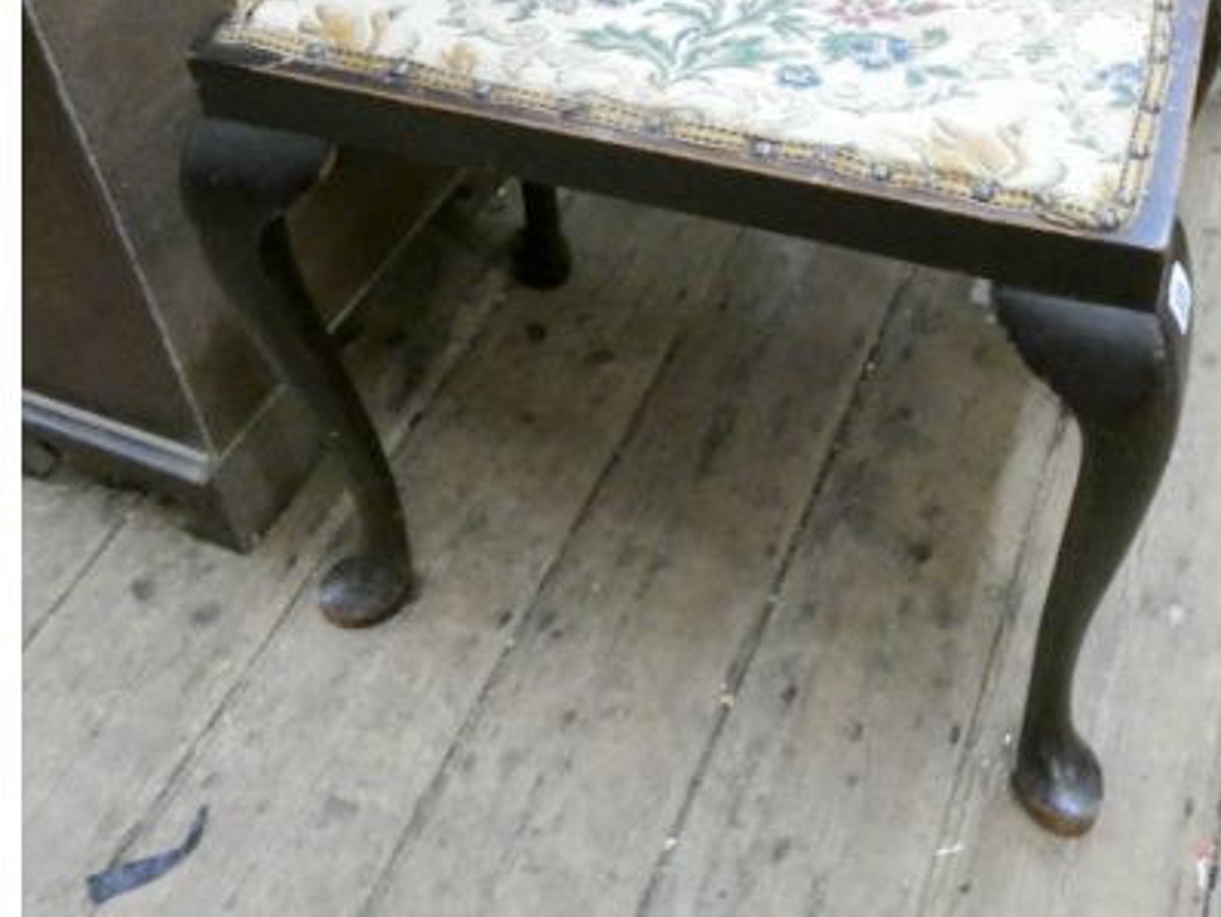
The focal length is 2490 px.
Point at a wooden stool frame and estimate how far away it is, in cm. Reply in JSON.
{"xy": [1038, 283], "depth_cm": 120.6}
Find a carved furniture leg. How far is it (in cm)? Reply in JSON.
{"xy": [1102, 504], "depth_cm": 126.8}
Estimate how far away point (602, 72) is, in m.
1.263
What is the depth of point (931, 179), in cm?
121.2
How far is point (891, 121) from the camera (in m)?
1.232
